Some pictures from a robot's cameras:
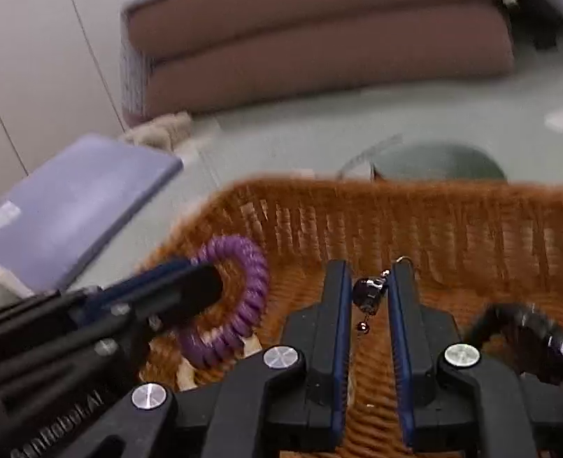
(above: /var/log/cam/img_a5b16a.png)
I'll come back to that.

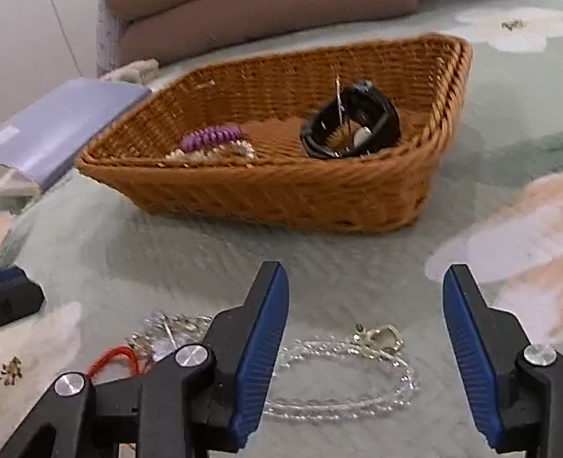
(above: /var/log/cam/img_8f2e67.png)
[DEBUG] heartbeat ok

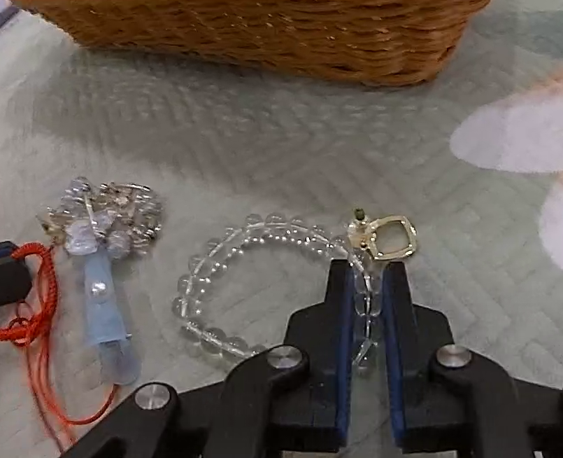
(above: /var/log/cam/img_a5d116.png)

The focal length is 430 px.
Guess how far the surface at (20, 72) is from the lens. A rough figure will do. 11 inches
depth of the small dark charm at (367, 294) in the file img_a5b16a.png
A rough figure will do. 5 inches
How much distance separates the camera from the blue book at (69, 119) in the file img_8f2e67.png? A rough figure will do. 23 inches
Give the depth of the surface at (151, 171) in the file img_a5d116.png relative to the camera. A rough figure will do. 7 inches
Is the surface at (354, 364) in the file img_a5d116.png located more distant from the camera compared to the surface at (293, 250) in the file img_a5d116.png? nope
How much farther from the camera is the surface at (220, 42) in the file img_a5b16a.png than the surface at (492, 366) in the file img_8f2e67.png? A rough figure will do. 21 inches
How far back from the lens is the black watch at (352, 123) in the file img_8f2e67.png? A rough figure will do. 12 inches
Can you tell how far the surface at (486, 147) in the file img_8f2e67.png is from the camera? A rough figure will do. 11 inches
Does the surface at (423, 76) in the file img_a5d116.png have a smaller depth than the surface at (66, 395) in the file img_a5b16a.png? nope
